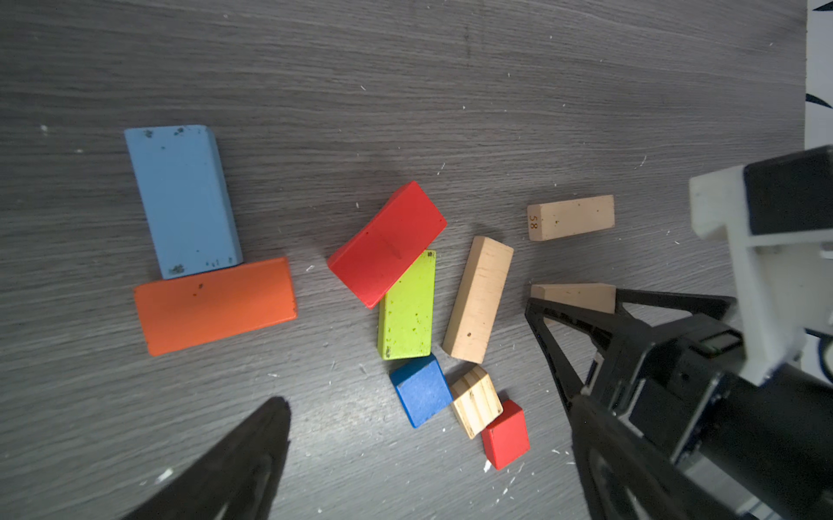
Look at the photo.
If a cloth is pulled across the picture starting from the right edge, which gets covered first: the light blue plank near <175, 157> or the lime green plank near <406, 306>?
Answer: the lime green plank
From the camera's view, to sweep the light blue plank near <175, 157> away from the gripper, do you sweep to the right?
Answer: no
